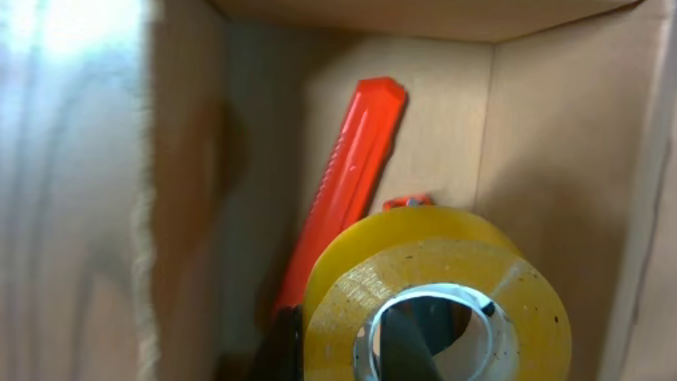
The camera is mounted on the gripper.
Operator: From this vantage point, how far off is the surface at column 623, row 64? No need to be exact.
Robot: ~13 centimetres
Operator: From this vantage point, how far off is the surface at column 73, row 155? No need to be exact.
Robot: ~21 centimetres
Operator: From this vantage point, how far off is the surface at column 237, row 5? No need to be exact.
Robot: ~17 centimetres
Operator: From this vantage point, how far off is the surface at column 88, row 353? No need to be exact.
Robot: ~23 centimetres
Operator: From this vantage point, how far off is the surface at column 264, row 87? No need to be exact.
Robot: ~21 centimetres
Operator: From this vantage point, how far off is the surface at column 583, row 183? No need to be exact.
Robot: ~15 centimetres
